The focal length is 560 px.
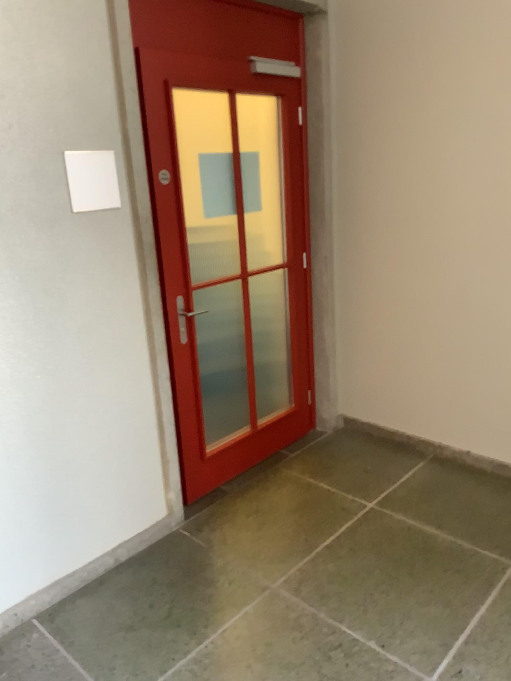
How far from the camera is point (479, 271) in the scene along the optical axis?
279 centimetres

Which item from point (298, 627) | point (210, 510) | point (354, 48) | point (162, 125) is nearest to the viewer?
point (298, 627)

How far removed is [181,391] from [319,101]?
1795 mm

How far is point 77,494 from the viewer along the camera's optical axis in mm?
2283

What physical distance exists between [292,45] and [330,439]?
2.27 meters

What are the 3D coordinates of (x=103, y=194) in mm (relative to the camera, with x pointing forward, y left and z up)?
(2172, 588, 542)

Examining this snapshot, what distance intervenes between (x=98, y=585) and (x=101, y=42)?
84.0 inches

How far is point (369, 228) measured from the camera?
126 inches

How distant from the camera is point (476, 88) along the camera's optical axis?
8.50ft

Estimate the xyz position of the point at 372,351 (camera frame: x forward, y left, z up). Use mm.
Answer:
(3371, -717, -110)

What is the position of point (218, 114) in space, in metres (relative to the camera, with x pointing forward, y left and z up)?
(2.69, 0.17, 1.06)

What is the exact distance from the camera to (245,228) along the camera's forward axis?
333cm

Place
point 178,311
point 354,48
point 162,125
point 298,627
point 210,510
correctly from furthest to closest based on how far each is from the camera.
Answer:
point 354,48 → point 210,510 → point 178,311 → point 162,125 → point 298,627

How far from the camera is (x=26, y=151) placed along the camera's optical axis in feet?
6.33

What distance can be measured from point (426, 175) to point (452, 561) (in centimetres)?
185

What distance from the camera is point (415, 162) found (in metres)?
2.89

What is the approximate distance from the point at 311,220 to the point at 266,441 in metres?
1.33

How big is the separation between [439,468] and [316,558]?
1.02m

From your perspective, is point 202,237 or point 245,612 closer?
point 245,612

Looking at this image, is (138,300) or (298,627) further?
(138,300)

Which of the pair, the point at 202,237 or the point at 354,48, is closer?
the point at 202,237

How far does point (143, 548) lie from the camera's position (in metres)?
2.50

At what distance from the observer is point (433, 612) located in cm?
205
